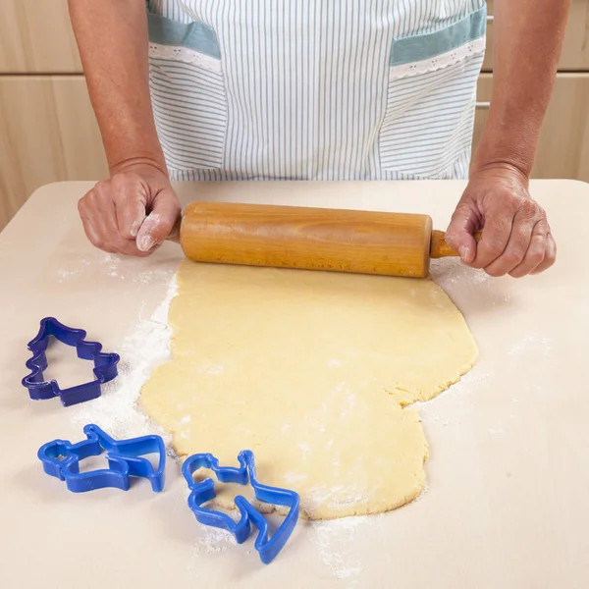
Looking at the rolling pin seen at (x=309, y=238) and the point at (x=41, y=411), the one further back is the rolling pin seen at (x=309, y=238).
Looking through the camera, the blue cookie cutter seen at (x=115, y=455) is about 85.3 cm away.
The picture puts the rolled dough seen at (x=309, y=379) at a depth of 94.1 cm.
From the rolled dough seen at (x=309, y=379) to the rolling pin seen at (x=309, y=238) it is 19.3 cm.
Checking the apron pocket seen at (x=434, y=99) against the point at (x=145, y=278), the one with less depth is the point at (x=145, y=278).
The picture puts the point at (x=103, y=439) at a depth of 87.4 cm.
